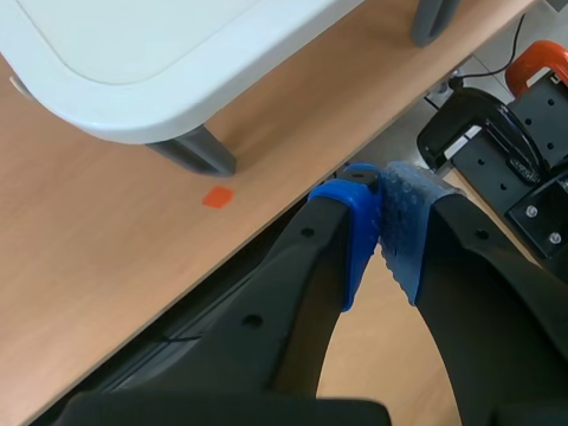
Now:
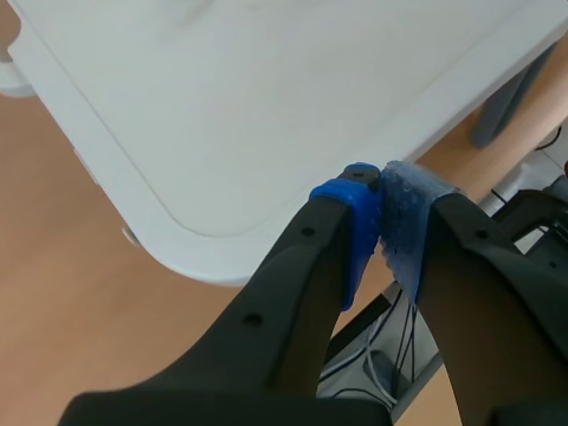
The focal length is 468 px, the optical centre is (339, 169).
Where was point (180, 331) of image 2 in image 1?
[106, 220]
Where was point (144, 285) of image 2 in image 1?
[68, 174]
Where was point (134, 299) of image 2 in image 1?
[57, 188]
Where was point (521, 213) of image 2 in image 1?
[456, 114]
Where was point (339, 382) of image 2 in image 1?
hidden
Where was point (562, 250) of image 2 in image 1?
[491, 149]
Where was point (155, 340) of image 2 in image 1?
[80, 228]
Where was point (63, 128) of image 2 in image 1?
out of view
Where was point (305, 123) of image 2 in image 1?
out of view
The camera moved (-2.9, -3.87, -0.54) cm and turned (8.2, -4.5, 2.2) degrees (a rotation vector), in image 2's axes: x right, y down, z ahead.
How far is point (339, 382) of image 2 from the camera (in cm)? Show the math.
Match in image 1: hidden, so can't triangulate
Estimated depth ≈ 110.6 cm
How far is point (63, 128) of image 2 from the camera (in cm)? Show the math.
Match in image 1: out of view, so can't triangulate
Estimated depth ≈ 26.9 cm
